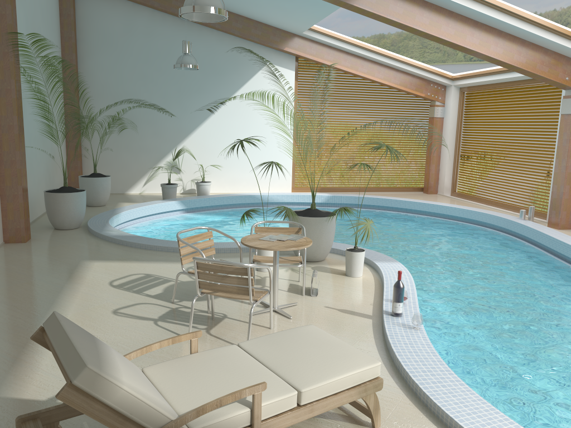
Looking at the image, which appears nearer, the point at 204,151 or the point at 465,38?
the point at 465,38

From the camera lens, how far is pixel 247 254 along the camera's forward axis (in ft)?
23.2

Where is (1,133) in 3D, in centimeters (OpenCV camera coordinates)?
(-405, -115, 706)

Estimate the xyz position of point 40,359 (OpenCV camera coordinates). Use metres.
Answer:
(-1.89, 1.12, 3.81)

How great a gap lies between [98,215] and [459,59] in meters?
14.6

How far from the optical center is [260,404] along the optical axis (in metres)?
2.46

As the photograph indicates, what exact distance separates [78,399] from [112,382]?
5.6 inches

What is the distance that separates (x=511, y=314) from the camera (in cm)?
575

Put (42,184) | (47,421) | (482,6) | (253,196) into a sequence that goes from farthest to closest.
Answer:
1. (253,196)
2. (42,184)
3. (482,6)
4. (47,421)

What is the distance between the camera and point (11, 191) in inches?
285

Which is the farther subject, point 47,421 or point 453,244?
point 453,244

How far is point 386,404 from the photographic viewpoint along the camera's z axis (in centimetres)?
332

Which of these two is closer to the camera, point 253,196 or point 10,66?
point 10,66

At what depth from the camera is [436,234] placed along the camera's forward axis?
10065mm

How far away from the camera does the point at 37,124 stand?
30.5ft

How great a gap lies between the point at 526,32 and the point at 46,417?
28.9 feet

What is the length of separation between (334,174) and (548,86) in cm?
1110

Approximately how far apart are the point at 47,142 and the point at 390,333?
8555mm

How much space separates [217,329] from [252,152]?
920cm

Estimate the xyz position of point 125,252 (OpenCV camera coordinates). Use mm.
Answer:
(-2269, 543, 7025)

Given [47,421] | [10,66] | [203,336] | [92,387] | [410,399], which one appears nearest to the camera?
[92,387]

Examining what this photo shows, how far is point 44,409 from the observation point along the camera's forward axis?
2.57m

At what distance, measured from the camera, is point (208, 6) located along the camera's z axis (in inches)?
194
